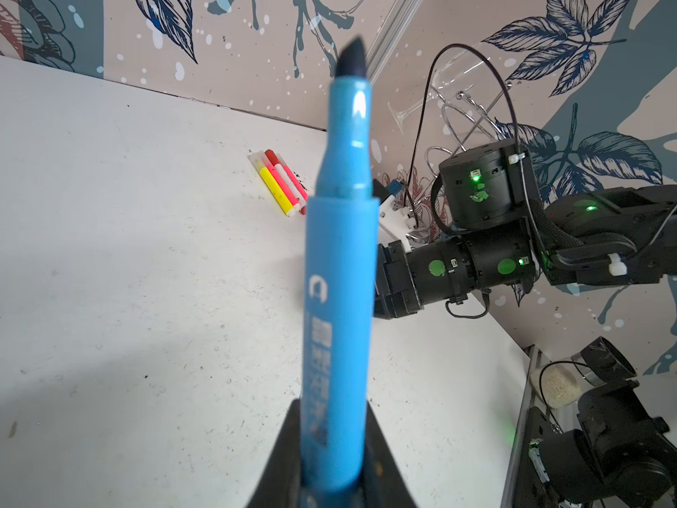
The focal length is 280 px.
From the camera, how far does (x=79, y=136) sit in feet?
1.029

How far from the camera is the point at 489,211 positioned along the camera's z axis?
0.838ft

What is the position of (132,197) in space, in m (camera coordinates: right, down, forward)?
(-0.225, -0.057, 0.303)

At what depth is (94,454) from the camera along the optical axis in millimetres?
171

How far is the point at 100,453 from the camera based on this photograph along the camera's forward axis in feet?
0.569

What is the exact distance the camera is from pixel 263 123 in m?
0.609

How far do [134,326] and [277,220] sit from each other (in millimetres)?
230

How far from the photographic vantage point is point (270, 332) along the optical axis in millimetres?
294

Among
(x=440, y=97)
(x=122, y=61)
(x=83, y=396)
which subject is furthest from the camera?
(x=440, y=97)

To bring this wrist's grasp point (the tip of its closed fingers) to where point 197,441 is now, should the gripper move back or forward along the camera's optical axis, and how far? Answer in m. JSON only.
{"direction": "forward", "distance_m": 0.109}

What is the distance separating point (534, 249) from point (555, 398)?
37.5 centimetres

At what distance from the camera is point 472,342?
0.512m

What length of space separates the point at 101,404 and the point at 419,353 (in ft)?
1.152

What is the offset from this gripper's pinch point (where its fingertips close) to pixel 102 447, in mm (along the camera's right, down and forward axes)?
(-144, 64, 80)

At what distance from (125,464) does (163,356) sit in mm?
68

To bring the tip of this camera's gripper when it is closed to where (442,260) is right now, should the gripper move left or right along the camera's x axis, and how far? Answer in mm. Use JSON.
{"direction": "right", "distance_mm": 106}

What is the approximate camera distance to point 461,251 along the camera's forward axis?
0.284 metres

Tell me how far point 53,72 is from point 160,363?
0.403 meters

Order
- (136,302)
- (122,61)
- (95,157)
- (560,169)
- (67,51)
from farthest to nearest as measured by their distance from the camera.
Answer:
(560,169) > (122,61) > (67,51) > (95,157) > (136,302)

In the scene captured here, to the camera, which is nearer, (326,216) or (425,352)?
(326,216)

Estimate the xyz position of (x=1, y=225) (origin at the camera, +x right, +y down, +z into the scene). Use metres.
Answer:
(-0.269, -0.022, 0.217)

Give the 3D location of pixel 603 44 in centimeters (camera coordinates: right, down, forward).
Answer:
(45.2, -33.5, 49.8)

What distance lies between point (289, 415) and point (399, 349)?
0.344 meters

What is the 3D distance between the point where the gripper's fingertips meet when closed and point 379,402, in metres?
0.249

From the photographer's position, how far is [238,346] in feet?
0.874

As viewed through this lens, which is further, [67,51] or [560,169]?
[560,169]
